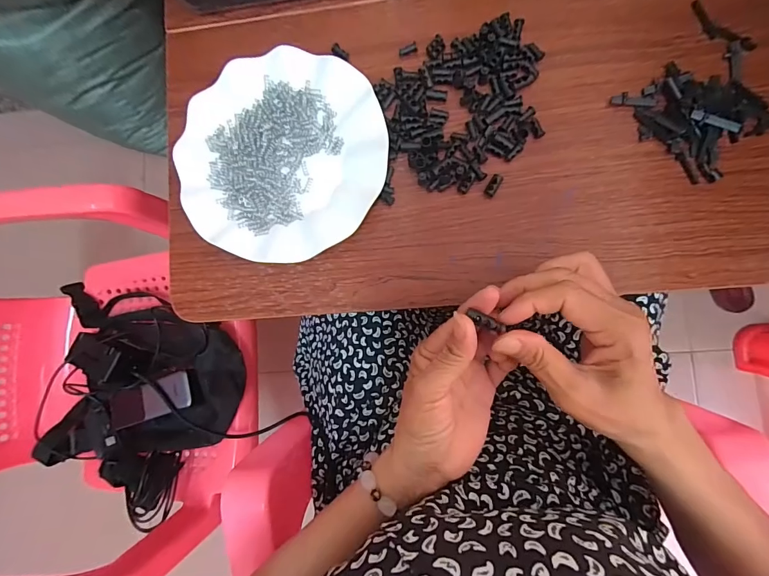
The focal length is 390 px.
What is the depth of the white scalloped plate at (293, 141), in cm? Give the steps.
Opposite edges: (279, 45), (279, 263)
True span: about 19.4 cm
Span in pixels = 263 - 45 = 218 px
Depth = focal length * true span / span in pixels = 390 * 19.4 / 218 = 34.7 cm
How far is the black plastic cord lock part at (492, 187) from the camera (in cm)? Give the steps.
Opposite edges: (499, 174), (486, 196)
True span: about 2.2 cm
Span in pixels = sqrt((499 - 486)^2 + (196 - 174)^2) = 26 px
Depth = focal length * true span / span in pixels = 390 * 2.2 / 26 = 33.0 cm
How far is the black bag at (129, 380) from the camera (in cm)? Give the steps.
Opposite edges: (166, 302), (132, 505)
True span: about 30.5 cm
Span in pixels = sqrt((166 - 132)^2 + (505 - 302)^2) = 206 px
Depth = focal length * true span / span in pixels = 390 * 30.5 / 206 = 57.7 cm
